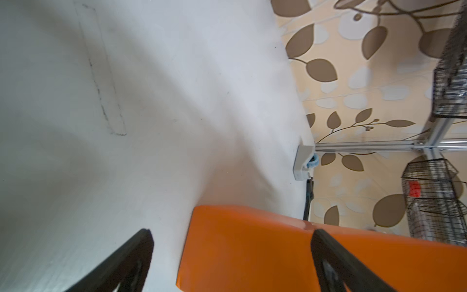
Query: Which gripper-frame move puts the fingers right at the paper located at [252, 247], in cm? Answer in JSON. Count left and down and forward as positive.
Result: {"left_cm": -1.7, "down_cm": 4.6, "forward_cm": 2.4}
